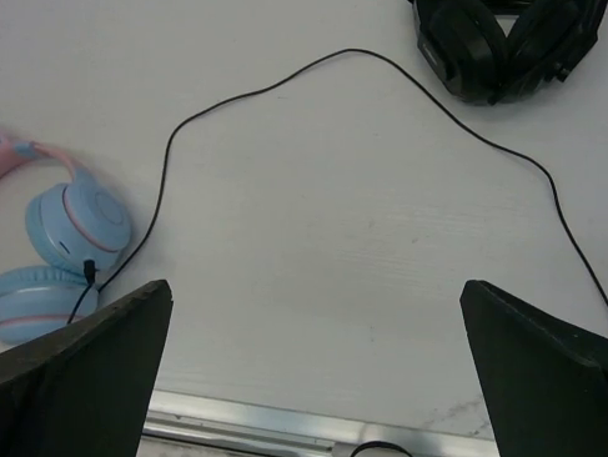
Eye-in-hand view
Between the spot at pixel (55,256) and the black headphones located at (467,44), how far is it (centimetres)? Round it. Tell me briefly.
Approximately 36 cm.
Depth reading at the black headphones located at (467,44) (centimetres)? Round it. Tell me briefly.
It's about 36 cm away.
The spot at pixel (174,95) is how far from the camera (centimetres)? Round it. Tell me briefly.
Approximately 48 cm.
Which has the larger distance to the camera, the spot at pixel (99,116) or the spot at pixel (333,339)? Tell me briefly.
The farther one is the spot at pixel (99,116).
